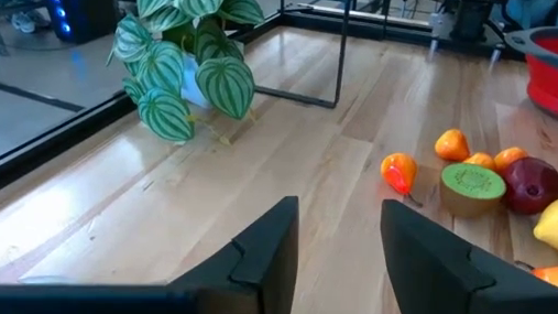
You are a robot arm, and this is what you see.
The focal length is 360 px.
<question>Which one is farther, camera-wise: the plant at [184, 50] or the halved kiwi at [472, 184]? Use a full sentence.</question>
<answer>Between the plant at [184, 50] and the halved kiwi at [472, 184], the one lying at greater depth is the plant.</answer>
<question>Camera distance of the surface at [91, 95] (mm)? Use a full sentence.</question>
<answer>The surface at [91, 95] lies at roughly 2423 mm from the camera.</answer>
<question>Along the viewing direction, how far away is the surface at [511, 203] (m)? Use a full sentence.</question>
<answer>From where the picture was taken, the surface at [511, 203] is about 0.278 m away.</answer>
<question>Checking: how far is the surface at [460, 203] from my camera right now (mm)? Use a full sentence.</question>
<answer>The camera is separated from the surface at [460, 203] by 270 mm.</answer>
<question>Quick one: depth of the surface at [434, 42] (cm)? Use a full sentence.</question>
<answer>The estimated depth of the surface at [434, 42] from the camera is 64.6 cm.</answer>
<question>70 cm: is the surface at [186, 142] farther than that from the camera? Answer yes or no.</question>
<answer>No.</answer>
